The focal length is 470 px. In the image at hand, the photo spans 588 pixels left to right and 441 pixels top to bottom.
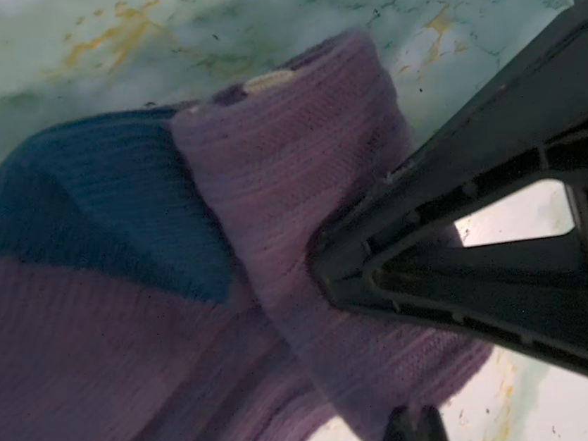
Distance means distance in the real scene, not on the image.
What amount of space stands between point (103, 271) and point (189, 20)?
0.058 meters

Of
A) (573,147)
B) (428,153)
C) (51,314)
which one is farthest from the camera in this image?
(51,314)

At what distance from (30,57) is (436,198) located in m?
0.093

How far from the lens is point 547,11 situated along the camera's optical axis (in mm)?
151

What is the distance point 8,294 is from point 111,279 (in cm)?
1.7

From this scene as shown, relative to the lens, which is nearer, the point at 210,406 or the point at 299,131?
the point at 299,131

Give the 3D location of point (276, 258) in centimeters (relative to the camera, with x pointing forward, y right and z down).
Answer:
(11.1, -0.2, 0.7)

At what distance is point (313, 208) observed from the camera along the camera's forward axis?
0.351ft

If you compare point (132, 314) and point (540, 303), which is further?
point (132, 314)

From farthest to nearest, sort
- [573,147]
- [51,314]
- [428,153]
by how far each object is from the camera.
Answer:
[51,314], [428,153], [573,147]

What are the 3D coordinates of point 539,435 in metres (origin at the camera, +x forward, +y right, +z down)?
(0.170, 0.092, 0.075)

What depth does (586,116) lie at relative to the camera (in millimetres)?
60

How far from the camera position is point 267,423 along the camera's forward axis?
0.430 feet

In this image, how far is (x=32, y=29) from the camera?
4.55 inches

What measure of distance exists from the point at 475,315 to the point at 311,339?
0.133 ft

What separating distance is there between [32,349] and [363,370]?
0.221 feet

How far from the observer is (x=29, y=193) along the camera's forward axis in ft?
0.353

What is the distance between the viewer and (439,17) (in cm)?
14.0

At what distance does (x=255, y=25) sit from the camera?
0.416 feet

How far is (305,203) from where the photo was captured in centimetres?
10.6

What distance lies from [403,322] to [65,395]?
0.071 metres

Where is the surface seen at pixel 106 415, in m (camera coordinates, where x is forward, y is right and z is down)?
(0.120, -0.037, 0.038)
